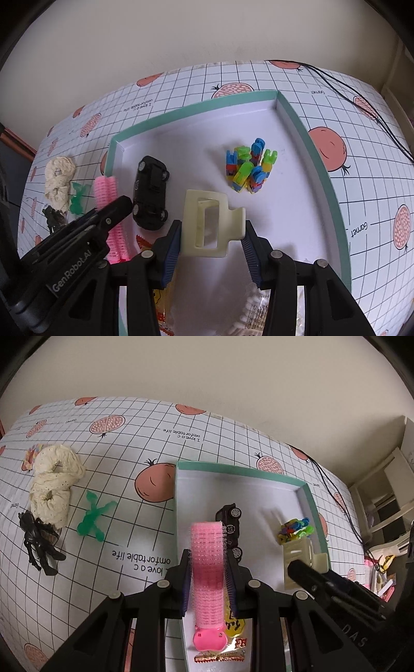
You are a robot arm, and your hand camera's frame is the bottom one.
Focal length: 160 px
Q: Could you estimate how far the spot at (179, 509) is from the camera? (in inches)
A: 7.5 inches
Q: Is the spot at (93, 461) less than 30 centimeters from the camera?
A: yep
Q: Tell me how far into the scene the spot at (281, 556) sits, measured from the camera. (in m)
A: 0.201 meters
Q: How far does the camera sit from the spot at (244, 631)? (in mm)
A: 124 millimeters
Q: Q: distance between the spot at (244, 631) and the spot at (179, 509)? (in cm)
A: 15.6 centimeters
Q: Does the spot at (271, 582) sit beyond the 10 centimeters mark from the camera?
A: yep
